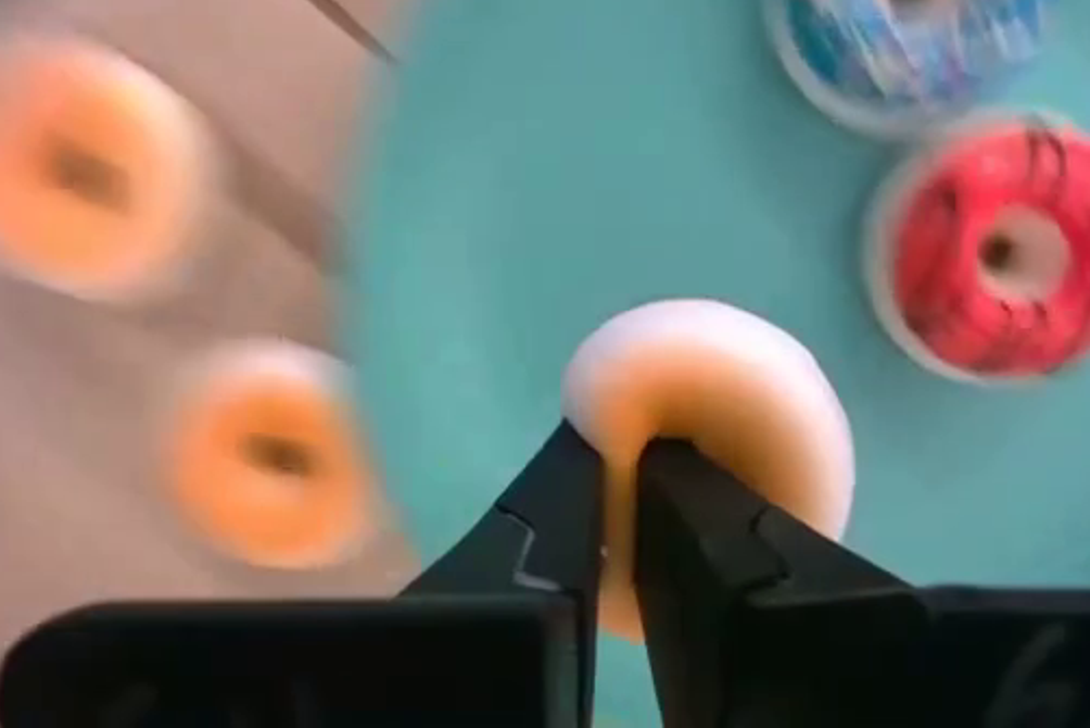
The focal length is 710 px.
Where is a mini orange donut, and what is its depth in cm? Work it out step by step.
Pixel: (268, 477)
Endpoints: (271, 342), (271, 566)
Apparent size = 566 - 342 = 224 px
True size: about 5.4 cm
Distance from the camera = focal length * true size / apparent size = 710 * 5.4 / 224 = 17.1 cm
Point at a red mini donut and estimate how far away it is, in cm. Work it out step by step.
Pixel: (1010, 227)
Endpoints: (1009, 120), (1009, 379)
Apparent size = 379 - 120 = 259 px
True size: about 5.0 cm
Distance from the camera = focal length * true size / apparent size = 710 * 5.0 / 259 = 13.7 cm
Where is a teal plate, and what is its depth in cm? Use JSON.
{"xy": [611, 170], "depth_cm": 15.1}
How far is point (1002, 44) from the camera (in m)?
0.128
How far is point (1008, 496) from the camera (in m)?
0.155
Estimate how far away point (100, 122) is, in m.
0.154
